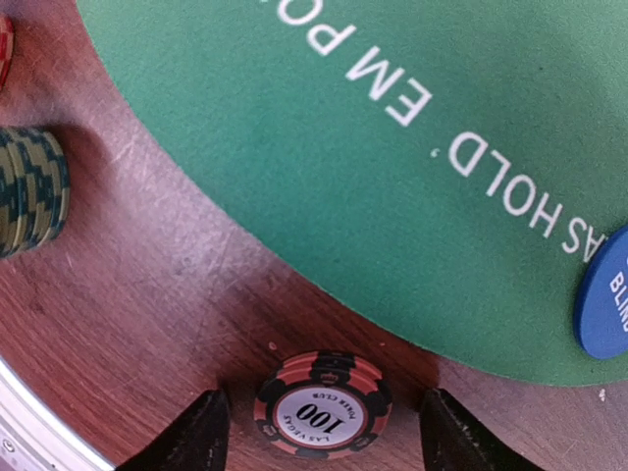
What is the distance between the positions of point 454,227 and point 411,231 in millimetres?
11

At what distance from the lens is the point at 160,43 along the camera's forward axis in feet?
0.23

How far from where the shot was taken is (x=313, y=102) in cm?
7.2

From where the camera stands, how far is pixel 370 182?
7.5 centimetres

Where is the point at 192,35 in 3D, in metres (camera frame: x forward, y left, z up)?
(0.069, 0.031, 0.049)

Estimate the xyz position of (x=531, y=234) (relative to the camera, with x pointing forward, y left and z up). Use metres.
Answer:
(0.077, -0.057, 0.000)

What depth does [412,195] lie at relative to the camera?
0.08 meters

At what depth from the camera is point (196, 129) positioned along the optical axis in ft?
0.24

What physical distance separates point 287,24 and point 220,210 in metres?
0.05

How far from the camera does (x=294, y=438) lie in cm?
8.9

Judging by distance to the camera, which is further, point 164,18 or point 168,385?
point 168,385

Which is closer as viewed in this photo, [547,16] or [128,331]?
[547,16]

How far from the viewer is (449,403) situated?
78 millimetres

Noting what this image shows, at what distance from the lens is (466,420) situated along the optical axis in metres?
0.07

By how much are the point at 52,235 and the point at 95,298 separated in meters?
0.03

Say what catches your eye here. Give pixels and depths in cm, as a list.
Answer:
- blue disc [606, 294]: 7.5 cm
- table [147, 294]: 8.7 cm
- green mat [324, 177]: 7.6 cm

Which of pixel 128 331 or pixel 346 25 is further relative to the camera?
pixel 128 331

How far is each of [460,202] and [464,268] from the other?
17 millimetres
